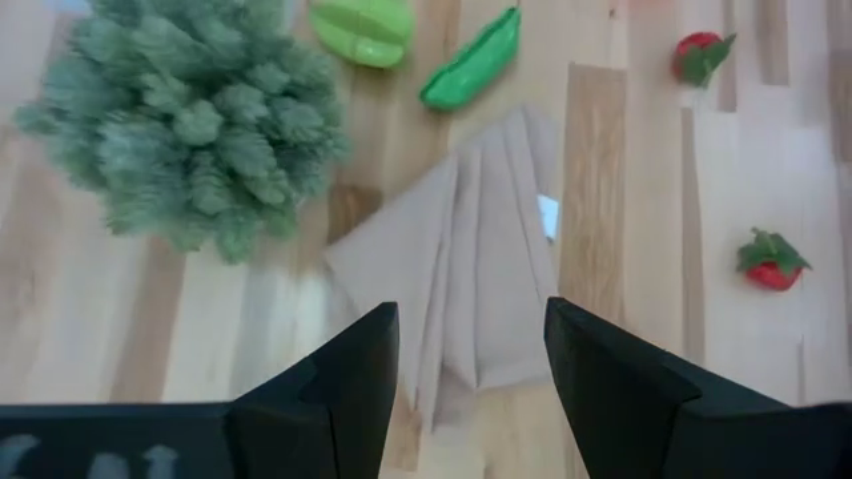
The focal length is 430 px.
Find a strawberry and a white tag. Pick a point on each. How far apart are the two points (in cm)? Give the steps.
Strawberry: at (774, 264), depth: about 28.7 cm
White tag: at (549, 205), depth: about 30.7 cm
Offset across the image: about 15.3 cm
Depth offset = 30.7 - 28.7 = 2.0 cm
Straight-line distance = sqrt(offset across the image^2 + depth offset^2) = sqrt(15.3^2 + 2.0^2) = 15.4 cm
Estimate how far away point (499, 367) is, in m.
0.280
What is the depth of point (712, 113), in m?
0.333
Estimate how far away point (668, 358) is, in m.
0.072
